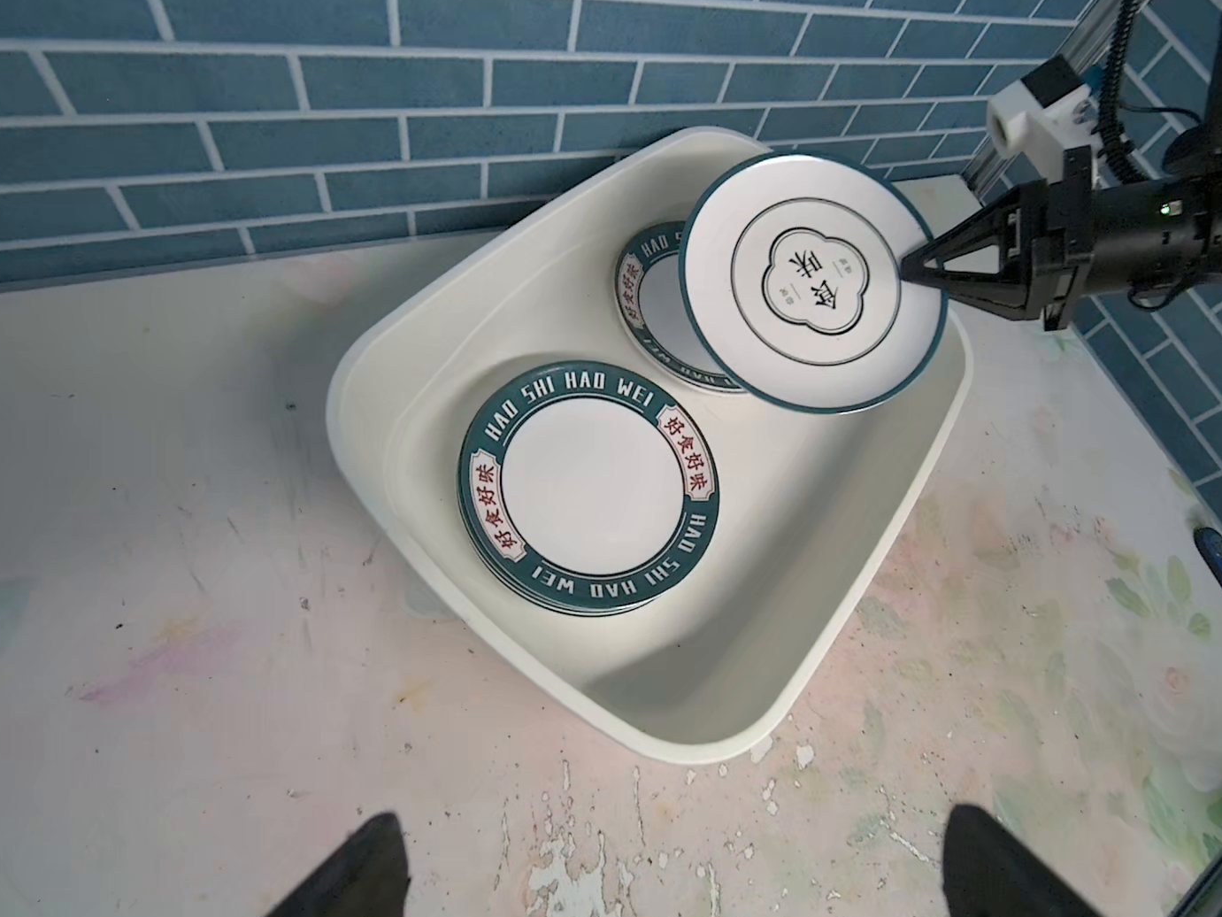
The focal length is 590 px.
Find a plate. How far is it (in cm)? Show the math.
Location: (585, 458)
Endpoints: (459, 487), (718, 487)
Span in pixels = 718 − 459 = 259 px
Physical span ≈ 18.1 cm
Distance = focal length × physical span ÷ span in pixels = 590 × 18.1 ÷ 259 = 41.2 cm
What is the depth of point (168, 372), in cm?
40.1
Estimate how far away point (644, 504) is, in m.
0.43
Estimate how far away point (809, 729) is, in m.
0.43
